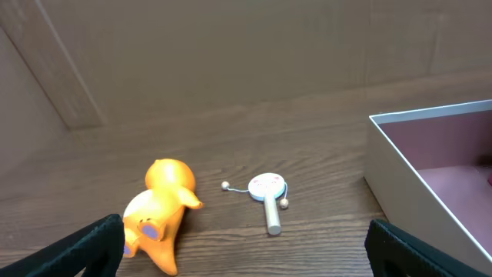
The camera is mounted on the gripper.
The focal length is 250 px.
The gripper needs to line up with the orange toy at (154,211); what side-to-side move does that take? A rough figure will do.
left 0.09m
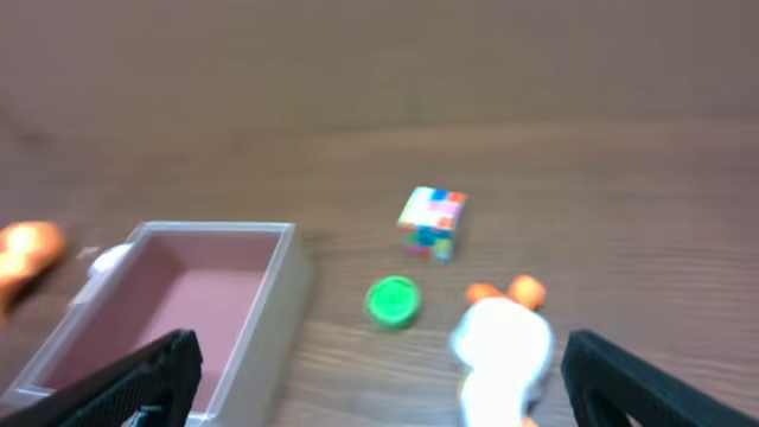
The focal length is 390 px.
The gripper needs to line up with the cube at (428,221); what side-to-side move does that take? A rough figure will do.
right 0.06m
